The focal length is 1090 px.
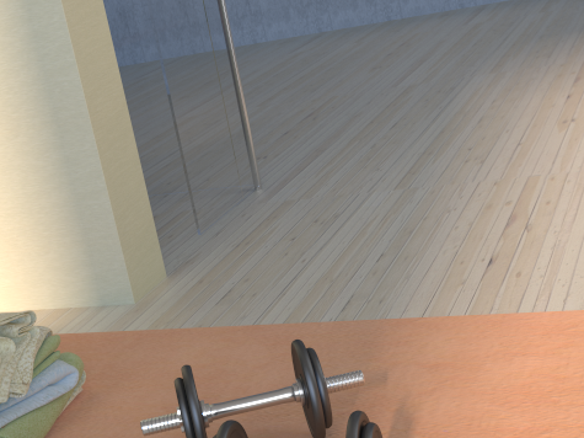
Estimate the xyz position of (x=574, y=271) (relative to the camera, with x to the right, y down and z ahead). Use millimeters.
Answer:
(608, 115, 2424)

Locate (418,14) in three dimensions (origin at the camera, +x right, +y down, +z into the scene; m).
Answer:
(0.85, -1.38, 7.63)

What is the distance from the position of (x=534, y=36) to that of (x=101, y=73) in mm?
3510

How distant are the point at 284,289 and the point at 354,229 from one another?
1.48 ft

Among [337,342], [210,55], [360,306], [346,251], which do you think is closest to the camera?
[337,342]

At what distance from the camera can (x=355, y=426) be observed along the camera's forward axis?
1517 mm

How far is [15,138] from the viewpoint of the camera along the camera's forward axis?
2719 mm

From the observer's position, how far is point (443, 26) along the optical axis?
22.4 ft

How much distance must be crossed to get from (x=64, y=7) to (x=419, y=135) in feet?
5.79

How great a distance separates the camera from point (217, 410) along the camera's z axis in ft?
5.93

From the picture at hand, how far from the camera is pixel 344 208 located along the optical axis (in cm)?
326

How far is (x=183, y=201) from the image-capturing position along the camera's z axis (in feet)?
12.3

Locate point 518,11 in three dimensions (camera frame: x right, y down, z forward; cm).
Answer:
(134, -123, 678)

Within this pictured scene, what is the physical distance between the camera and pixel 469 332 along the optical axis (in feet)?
7.19

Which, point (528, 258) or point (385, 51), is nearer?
point (528, 258)

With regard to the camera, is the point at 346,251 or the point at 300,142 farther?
the point at 300,142

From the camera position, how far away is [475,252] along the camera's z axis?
8.73 feet

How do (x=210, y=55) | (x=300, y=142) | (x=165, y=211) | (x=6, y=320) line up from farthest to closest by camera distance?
1. (x=300, y=142)
2. (x=165, y=211)
3. (x=210, y=55)
4. (x=6, y=320)

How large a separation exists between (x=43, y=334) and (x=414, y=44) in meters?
4.46

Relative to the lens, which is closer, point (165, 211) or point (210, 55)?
point (210, 55)

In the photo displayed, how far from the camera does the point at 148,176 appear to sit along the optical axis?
3.83 meters

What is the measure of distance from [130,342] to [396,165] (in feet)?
4.73

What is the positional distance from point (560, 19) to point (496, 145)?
2728 mm
